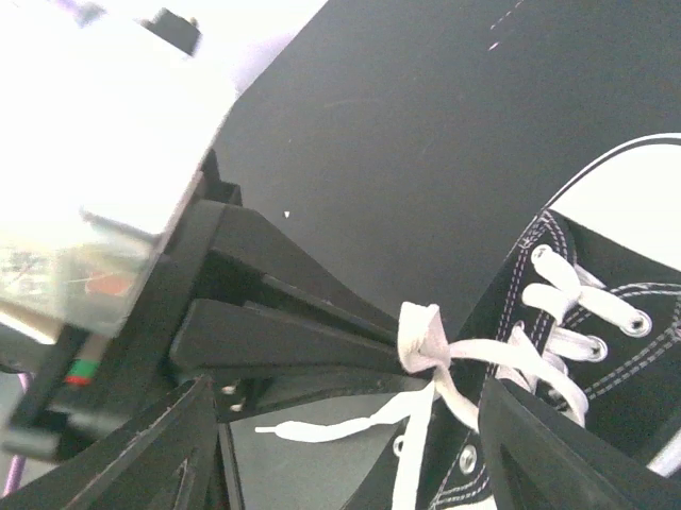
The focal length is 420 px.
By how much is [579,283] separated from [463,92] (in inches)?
7.24

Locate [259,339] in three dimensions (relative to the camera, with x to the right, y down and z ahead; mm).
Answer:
(-20, 22, 111)

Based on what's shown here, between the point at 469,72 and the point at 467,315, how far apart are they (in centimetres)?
17.8

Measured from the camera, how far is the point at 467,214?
9.66 inches

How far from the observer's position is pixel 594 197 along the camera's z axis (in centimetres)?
16.6

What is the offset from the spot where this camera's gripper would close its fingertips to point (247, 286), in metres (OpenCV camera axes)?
(-0.029, -0.024, 0.029)

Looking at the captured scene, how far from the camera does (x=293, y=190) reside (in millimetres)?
368

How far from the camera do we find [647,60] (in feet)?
0.710

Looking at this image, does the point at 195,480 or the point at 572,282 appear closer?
the point at 195,480

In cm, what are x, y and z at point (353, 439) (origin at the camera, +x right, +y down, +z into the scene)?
(1.0, 10.2, 23.1)

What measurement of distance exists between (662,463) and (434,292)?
0.123m

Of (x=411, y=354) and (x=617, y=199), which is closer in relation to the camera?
(x=411, y=354)

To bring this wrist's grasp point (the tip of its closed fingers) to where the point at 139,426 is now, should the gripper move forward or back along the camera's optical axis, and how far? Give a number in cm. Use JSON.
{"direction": "back", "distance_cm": 2.7}

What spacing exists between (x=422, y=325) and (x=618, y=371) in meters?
0.085

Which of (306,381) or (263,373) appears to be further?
(306,381)

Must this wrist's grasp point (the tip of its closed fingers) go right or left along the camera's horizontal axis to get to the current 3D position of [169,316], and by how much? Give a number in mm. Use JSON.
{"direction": "left", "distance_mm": 45}

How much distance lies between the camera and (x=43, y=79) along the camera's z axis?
53mm

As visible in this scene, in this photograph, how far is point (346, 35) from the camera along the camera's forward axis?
42.5 centimetres

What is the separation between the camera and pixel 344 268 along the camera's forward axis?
290 mm

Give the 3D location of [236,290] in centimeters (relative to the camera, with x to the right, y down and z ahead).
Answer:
(-3.0, 1.0, 12.7)

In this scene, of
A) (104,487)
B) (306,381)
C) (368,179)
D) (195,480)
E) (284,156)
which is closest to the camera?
(104,487)

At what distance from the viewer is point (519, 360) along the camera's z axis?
5.49 inches

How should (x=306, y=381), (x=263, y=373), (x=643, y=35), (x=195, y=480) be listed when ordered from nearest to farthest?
(x=195, y=480), (x=263, y=373), (x=306, y=381), (x=643, y=35)

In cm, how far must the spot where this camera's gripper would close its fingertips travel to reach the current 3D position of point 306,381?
4.8

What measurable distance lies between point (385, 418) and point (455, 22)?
29.7 centimetres

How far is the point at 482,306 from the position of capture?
18.6cm

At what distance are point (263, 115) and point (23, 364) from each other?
0.395 m
